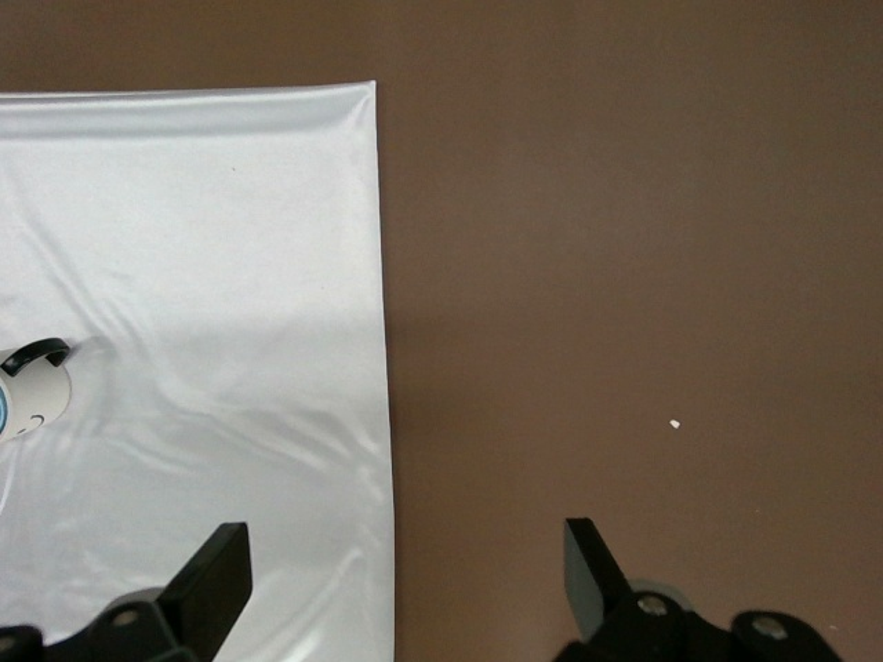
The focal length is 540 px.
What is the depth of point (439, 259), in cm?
54.9
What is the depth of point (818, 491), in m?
0.565
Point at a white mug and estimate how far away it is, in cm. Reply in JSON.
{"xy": [35, 379], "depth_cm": 53.5}
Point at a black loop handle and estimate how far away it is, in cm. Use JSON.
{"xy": [53, 348], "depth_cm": 55.4}
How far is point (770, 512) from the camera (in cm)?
57.0
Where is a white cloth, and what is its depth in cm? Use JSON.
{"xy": [191, 233], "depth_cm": 55.4}
